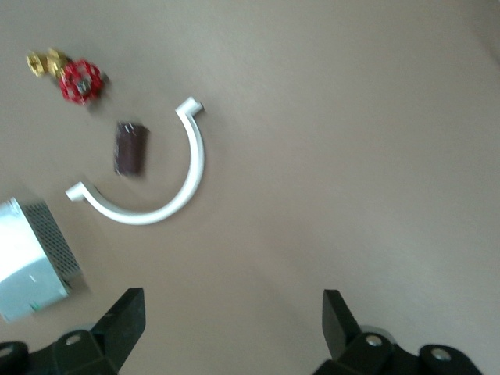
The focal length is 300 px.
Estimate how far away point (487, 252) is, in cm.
34.9
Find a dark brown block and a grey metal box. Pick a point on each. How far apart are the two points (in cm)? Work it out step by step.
Dark brown block: at (130, 148), depth ≈ 35.2 cm
Grey metal box: at (31, 258), depth ≈ 36.6 cm
Offset in the image plane ≈ 18.3 cm
Depth offset = 36.6 − 35.2 = 1.4 cm
Distance = √(offset in the image plane² + depth offset²) = √(18.3² + 1.4²) = 18.4 cm
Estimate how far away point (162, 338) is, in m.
0.403
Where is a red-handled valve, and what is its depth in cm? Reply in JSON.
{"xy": [71, 75], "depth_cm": 32.7}
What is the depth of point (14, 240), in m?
0.365
